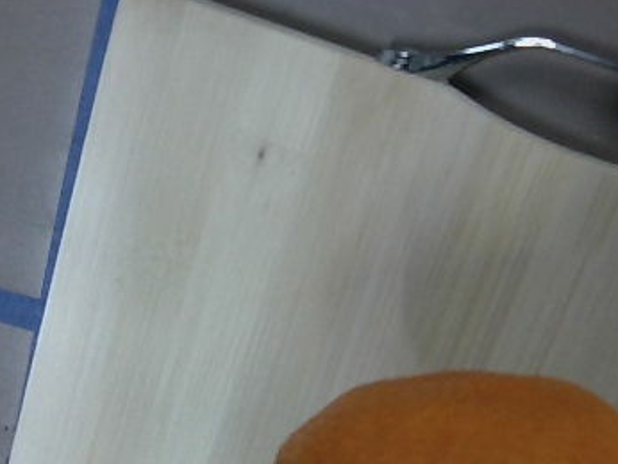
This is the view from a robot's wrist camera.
Operator: Which is nearer in depth, the surface at 215,41 or the surface at 129,463?
A. the surface at 215,41
B. the surface at 129,463
Robot: A. the surface at 215,41
